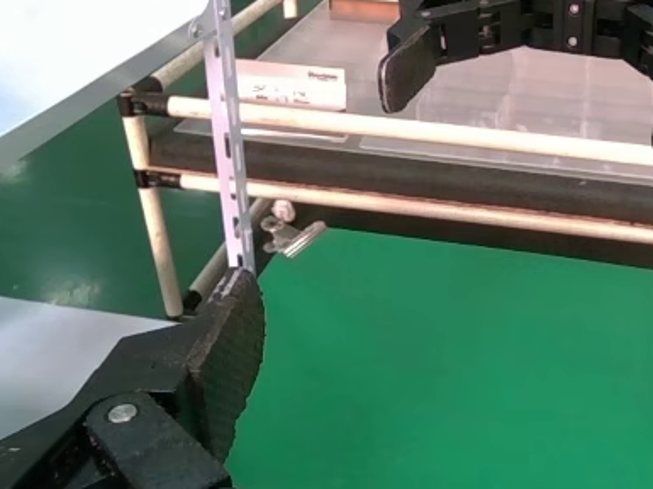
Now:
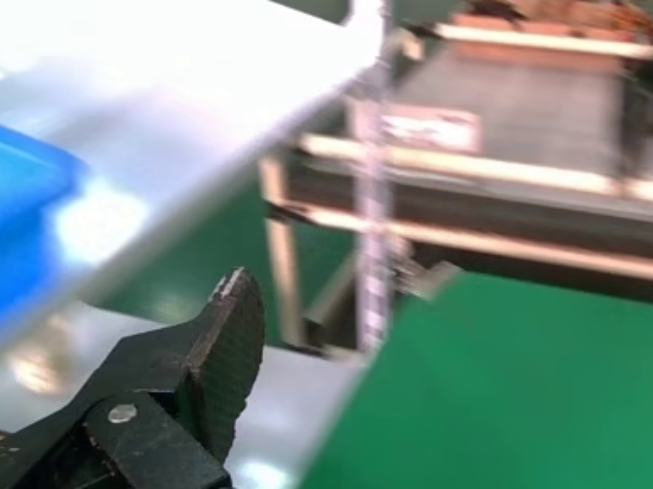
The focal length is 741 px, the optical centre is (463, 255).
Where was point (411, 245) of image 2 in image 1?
[291, 207]
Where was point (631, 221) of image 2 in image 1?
[503, 172]
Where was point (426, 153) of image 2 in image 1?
[296, 112]
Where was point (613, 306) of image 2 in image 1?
[479, 254]
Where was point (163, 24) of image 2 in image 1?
out of view
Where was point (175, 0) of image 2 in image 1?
out of view
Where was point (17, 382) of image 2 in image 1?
out of view
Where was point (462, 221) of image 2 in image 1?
[336, 180]
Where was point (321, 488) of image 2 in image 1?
hidden
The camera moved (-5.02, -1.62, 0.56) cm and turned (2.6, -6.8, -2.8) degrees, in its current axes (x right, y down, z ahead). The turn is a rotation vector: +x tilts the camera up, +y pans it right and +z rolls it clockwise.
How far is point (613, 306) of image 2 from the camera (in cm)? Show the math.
Same point in image 1: (479, 254)
Lens distortion: small
Without the rotation = (479, 254) rotated by (-2.6, 6.8, 2.8) degrees = (567, 291)
Disparity in x = 567 - 613 = -46 px
Pixels from centre = 567 - 463 = 104 px
Depth = (focal length · move right - pixels from centre · move ahead) / disparity = (741 · (-5.02) - 104 · 0.56) / (-46) = (-3719.82 - 58.24) / (-46) = -3778.06 / (-46) = 82.1 cm
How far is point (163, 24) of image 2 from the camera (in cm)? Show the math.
Same point in image 1: out of view, so can't triangulate
Depth ≈ 65.4 cm
